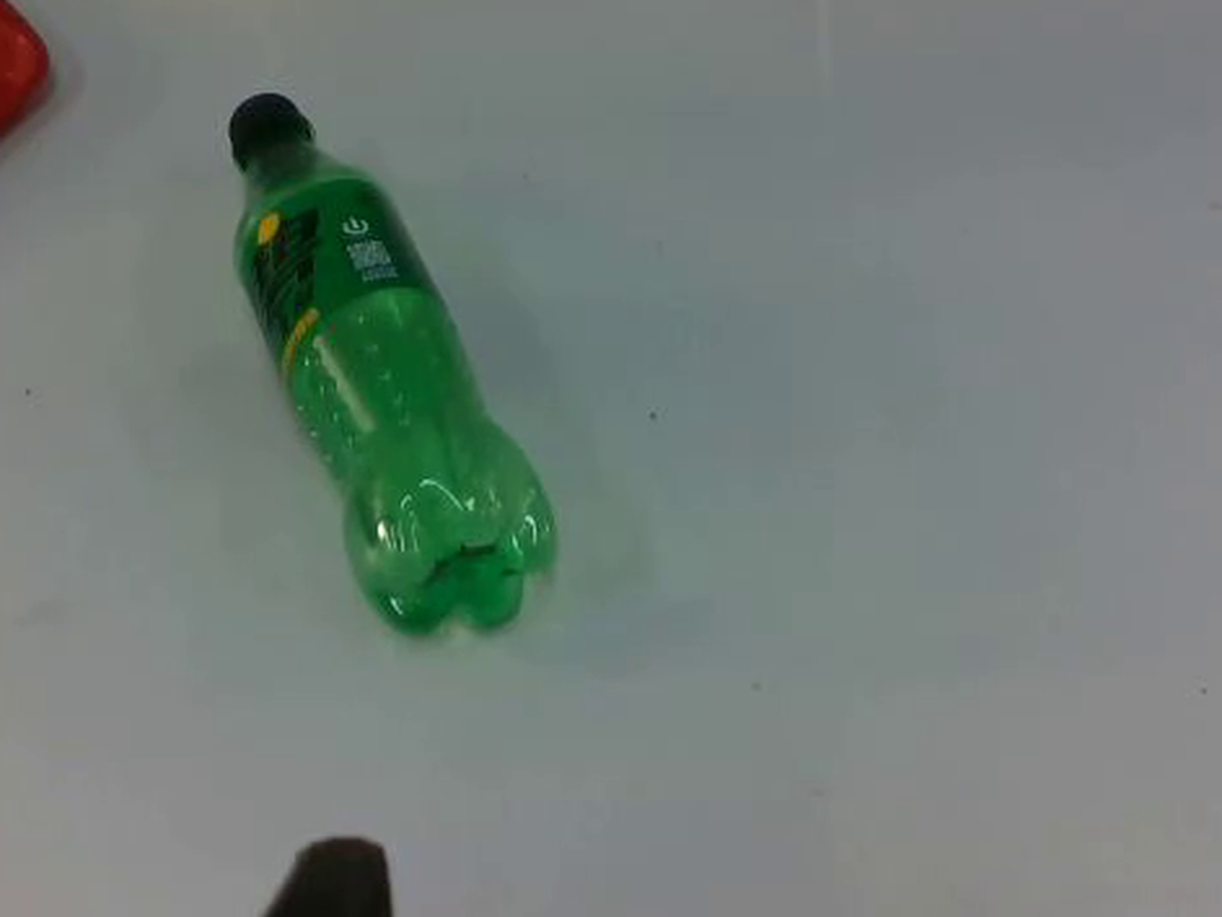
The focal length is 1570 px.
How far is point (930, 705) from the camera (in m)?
0.445
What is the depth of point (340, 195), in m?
0.514
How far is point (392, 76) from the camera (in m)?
0.660
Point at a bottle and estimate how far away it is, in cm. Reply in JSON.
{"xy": [446, 501], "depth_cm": 44.9}
